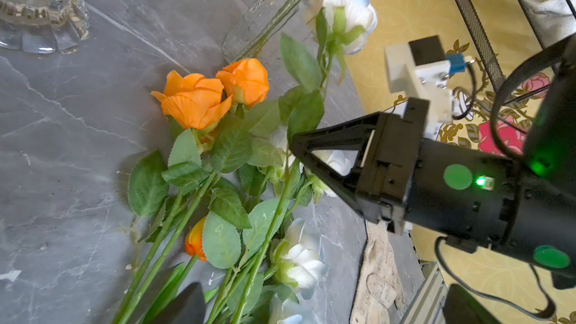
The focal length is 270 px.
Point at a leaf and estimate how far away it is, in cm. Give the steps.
Location: (146, 189)
Endpoints: (144, 156), (150, 215)
Span in the image = sqrt((150 - 144)^2 + (215 - 156)^2) = 59 px
Actual span ≈ 5.1 cm
Distance = focal length * actual span / span in the image = 270 * 5.1 / 59 = 23.3 cm
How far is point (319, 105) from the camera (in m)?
0.240
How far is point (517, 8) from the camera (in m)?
0.537
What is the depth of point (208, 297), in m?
0.254
